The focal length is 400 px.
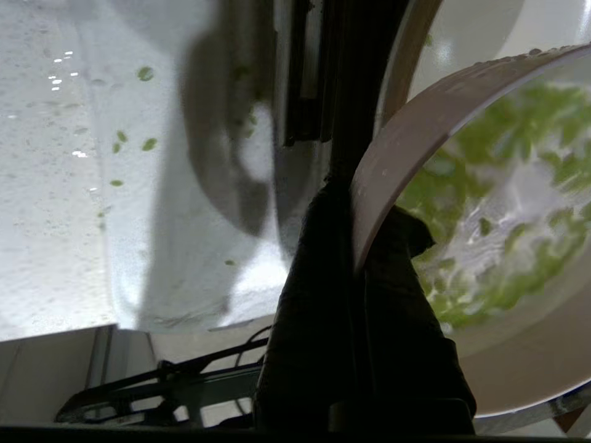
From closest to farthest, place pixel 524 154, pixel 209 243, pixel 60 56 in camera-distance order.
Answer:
pixel 524 154 < pixel 60 56 < pixel 209 243

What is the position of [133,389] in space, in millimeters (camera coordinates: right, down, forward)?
(-166, 172, 411)

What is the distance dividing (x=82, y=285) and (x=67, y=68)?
0.590 feet

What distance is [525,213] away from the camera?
151 mm

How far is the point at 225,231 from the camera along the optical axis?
353 mm

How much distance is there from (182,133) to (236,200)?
2.83 inches

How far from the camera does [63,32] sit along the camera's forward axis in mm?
244

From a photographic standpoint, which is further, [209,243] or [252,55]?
[209,243]

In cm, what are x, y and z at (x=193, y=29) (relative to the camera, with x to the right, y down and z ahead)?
(-6.5, -12.3, 26.0)

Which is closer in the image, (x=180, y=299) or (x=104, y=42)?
(x=104, y=42)

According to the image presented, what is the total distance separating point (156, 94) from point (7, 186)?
12.3 cm

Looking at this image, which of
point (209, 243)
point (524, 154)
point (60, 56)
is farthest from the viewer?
point (209, 243)

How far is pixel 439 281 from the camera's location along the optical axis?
0.158 m

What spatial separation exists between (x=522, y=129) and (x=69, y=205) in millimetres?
298

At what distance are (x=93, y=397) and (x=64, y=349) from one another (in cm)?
69.1

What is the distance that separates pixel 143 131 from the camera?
28.7cm

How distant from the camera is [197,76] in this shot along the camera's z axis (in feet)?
0.909

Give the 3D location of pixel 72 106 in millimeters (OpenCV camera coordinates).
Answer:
(-146, -75, 267)

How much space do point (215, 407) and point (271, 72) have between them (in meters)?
0.363

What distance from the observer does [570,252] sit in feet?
0.508

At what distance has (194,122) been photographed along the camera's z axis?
0.293m

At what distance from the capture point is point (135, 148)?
0.292m

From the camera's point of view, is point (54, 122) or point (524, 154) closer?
point (524, 154)
